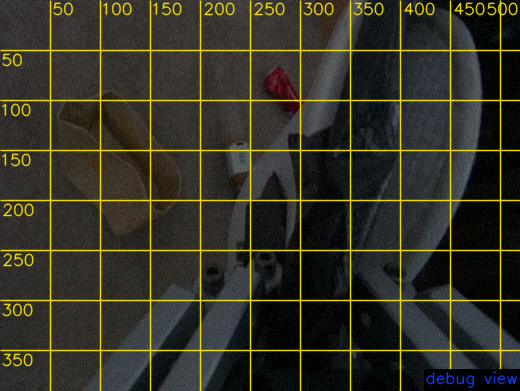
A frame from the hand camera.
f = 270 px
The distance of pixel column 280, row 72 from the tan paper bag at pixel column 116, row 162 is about 16.5 inches.
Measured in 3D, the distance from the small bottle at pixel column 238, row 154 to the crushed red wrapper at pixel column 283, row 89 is 8.4 inches.
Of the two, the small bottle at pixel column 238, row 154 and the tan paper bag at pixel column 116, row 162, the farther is the small bottle.
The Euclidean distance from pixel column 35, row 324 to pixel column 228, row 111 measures 16.3 inches.
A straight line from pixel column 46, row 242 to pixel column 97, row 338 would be 4.9 inches long.
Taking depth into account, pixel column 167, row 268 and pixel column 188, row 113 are 9.3 inches apart.
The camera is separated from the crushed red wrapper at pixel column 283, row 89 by 26.0 inches.
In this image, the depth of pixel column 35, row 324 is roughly 13.6 inches.
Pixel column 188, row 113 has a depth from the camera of 21.4 inches.
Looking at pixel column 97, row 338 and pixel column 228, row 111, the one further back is pixel column 228, row 111.
